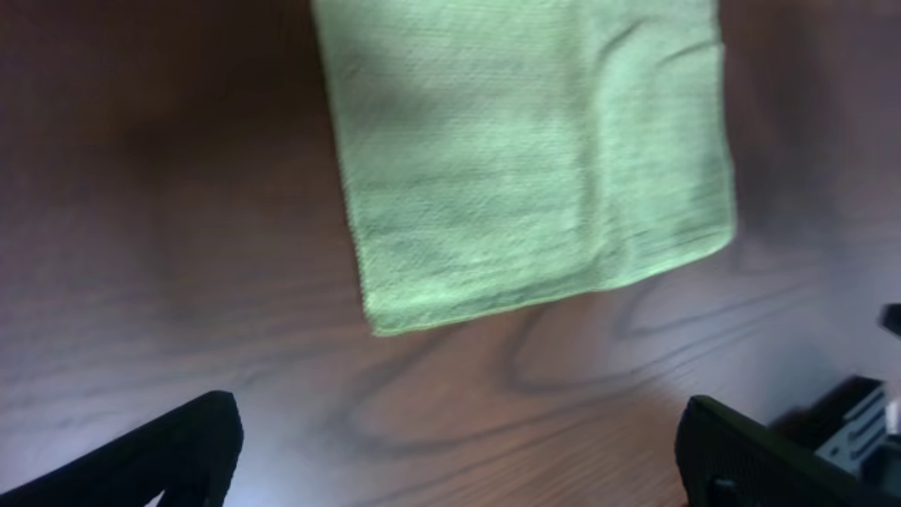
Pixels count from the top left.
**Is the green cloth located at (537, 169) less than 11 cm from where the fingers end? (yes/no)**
no

